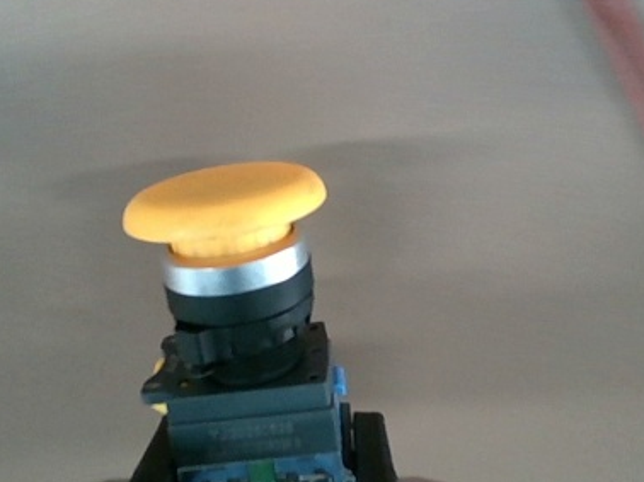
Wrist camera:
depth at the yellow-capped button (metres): 0.116
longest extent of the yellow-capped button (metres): 0.036
